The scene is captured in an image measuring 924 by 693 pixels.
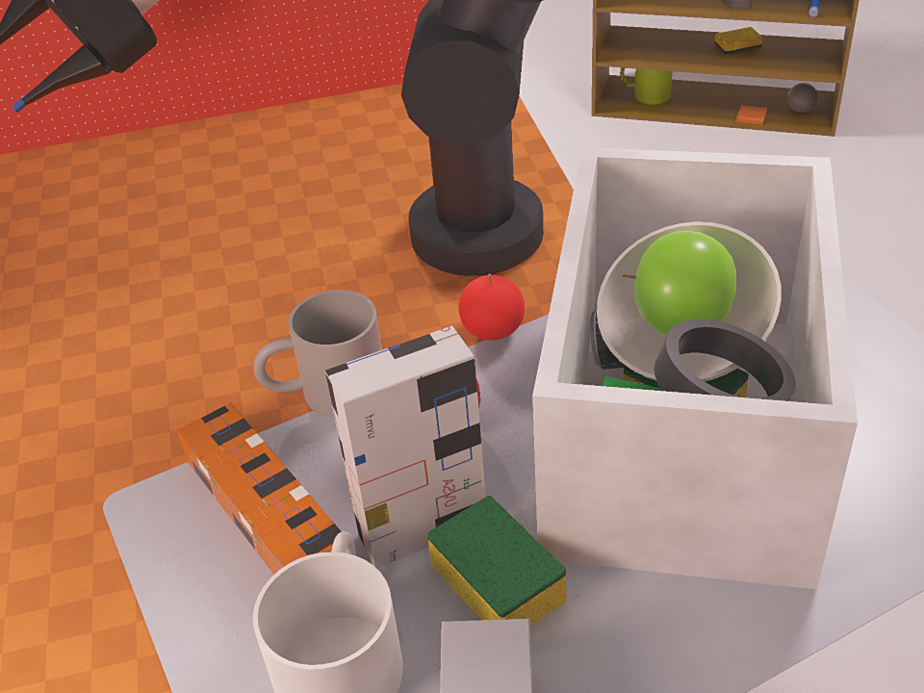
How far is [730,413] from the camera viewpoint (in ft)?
2.26

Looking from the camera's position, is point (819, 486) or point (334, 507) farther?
point (334, 507)

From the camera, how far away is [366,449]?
74.5 cm

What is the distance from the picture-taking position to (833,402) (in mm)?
689

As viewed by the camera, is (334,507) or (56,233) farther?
(56,233)

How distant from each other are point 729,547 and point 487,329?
0.31m

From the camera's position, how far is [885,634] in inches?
59.81

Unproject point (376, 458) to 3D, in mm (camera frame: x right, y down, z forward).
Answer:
(-58, 77, 755)

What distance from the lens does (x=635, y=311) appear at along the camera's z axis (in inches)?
35.14

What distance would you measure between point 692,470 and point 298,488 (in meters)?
0.30

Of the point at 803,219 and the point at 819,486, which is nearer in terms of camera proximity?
the point at 819,486

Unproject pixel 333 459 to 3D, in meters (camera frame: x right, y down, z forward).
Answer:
(-0.106, 0.093, 0.913)

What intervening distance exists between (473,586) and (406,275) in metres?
0.41

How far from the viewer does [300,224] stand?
3.840 feet

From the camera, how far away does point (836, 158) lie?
2397 millimetres

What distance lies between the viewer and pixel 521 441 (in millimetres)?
914

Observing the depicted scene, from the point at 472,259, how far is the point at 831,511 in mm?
453
